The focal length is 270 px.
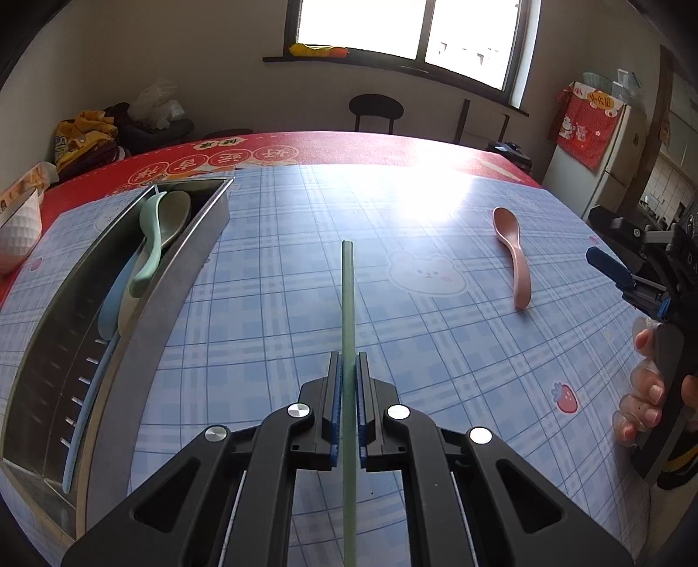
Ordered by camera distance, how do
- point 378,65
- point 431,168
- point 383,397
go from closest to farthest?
point 383,397 < point 431,168 < point 378,65

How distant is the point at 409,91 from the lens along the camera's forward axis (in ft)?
3.351

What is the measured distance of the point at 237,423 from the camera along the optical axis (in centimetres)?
11.4

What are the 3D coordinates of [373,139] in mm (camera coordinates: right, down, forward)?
(52, -295, 467)

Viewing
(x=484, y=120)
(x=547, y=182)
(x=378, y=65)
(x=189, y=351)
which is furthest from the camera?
(x=547, y=182)

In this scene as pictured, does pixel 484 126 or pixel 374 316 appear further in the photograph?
pixel 484 126

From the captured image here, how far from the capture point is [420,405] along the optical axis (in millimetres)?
132

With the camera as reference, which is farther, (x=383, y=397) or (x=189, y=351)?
(x=189, y=351)

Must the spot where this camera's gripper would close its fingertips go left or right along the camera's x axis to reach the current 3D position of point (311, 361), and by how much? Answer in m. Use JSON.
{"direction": "left", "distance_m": 0.019}

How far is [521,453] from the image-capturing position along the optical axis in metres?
0.110

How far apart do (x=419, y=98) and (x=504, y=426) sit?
142.0 centimetres

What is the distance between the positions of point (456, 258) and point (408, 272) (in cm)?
5.7

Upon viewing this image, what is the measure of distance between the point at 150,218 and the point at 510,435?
291 mm

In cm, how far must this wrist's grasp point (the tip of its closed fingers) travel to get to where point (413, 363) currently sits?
4.5

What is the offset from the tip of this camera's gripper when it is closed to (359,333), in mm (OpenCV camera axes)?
(8, -9, 31)

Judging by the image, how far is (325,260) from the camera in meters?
0.204

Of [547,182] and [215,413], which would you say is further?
[547,182]

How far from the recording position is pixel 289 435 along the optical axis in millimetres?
67

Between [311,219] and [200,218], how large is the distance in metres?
0.107

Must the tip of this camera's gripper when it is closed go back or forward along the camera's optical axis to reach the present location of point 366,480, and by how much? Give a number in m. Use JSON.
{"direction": "back", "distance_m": 0.028}

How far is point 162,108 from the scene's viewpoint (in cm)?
62.9

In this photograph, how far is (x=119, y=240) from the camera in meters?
0.161

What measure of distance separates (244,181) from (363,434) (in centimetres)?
30.5

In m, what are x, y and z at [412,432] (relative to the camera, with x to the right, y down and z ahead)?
(0.019, 0.041, 0.068)

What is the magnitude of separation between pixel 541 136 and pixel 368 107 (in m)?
1.309

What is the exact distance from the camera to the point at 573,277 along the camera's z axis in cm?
23.9

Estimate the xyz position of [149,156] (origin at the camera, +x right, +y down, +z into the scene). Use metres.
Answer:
(-0.389, -0.264, 0.373)
